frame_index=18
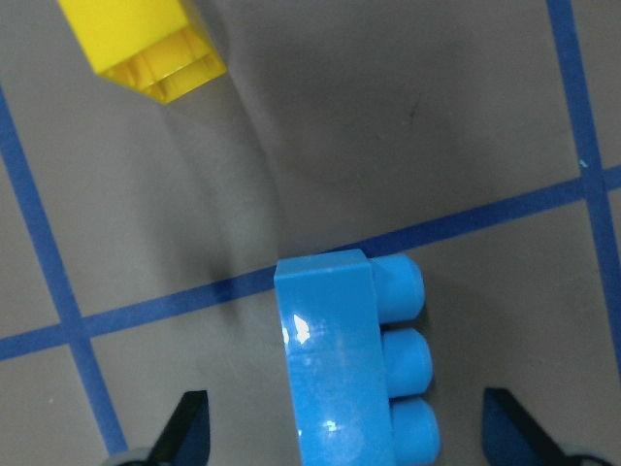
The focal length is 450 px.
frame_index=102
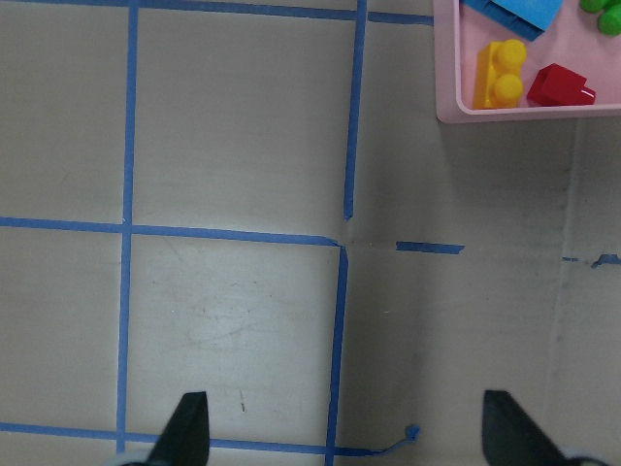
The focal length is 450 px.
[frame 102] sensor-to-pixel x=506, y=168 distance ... 48.5 cm.
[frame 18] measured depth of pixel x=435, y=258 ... 18.2 cm.
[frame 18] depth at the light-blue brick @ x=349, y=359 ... 15.8 cm.
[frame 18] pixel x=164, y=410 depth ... 19.3 cm.
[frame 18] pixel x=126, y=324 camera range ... 18.8 cm.
